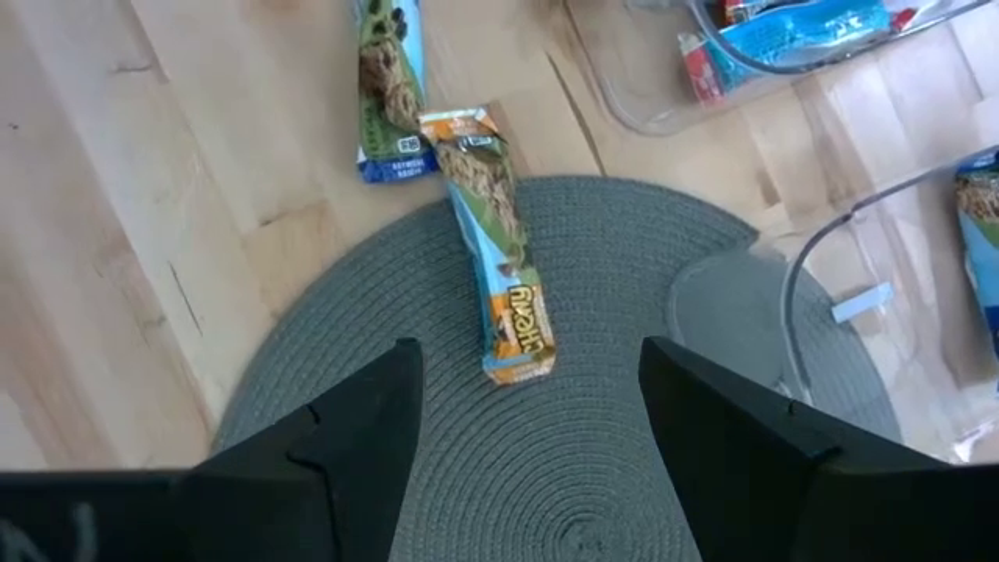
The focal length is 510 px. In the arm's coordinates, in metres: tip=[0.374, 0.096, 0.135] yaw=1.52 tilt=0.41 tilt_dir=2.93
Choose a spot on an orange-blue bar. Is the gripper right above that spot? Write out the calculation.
Orange-blue bar: pixel (500, 289)
Going straight down, the gripper lands at: (501, 331)
Offset right in the picture ≈ -0.001 m
Offset up in the picture ≈ 0.020 m
Picture right, in the arm's axes = (cos(yaw), sin(yaw)) = (cos(1.52), sin(1.52)) = (0.051, 0.999)
Picture up, in the arm's axes = (-sin(yaw), cos(yaw)) = (-0.999, 0.051)
Move = offset right × picture right + offset up × picture up = -0.001 × (0.051, 0.999) + 0.020 × (-0.999, 0.051) = (-0.020, 0.000) m
Target = tip + move = (0.374, 0.096) + (-0.020, 0.000) = (0.354, 0.096) m
Length of the move = √((-0.020)² + 0.000²) = 0.02000 m
Lined up (within 0.02 m)? 0.02000 ≥ 0.02, so no
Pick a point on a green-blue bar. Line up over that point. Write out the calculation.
Green-blue bar: pixel (392, 78)
Going straight down, the gripper lands at: (501, 331)
Offset right in the picture ≈ -0.051 m
Offset up in the picture ≈ 0.117 m
Picture right, in the arm's axes = (cos(yaw), sin(yaw)) = (cos(1.52), sin(1.52)) = (0.051, 0.999)
Picture up, in the arm's axes = (-sin(yaw), cos(yaw)) = (-0.999, 0.051)
Move = offset right × picture right + offset up × picture up = -0.051 × (0.051, 0.999) + 0.117 × (-0.999, 0.051) = (-0.119, -0.045) m
Target = tip + move = (0.374, 0.096) + (-0.119, -0.045) = (0.255, 0.051) m
Length of the move = √((-0.119)² + (-0.045)²) = 0.127 m
Lined up before the move (within 0.02 m)? 0.127 ≥ 0.02, so no
